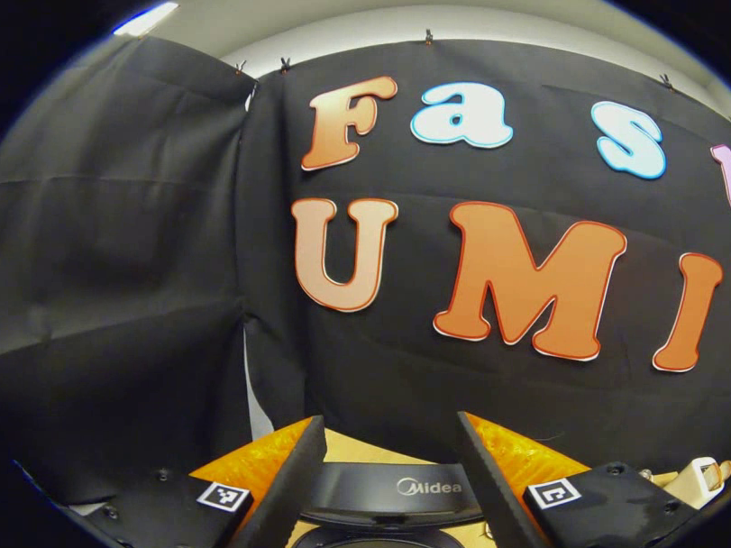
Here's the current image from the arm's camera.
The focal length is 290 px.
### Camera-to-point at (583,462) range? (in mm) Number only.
394

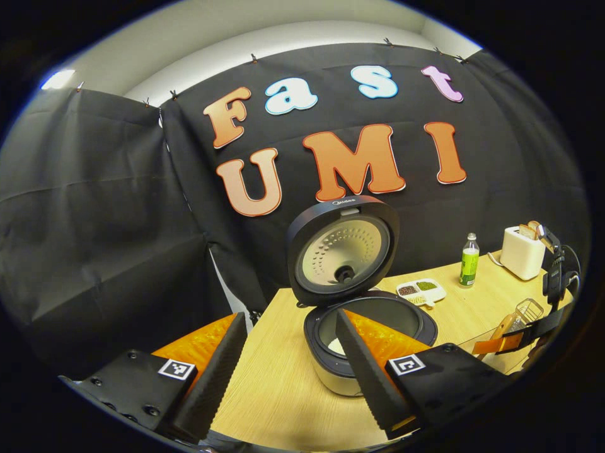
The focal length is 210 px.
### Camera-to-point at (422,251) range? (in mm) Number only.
741

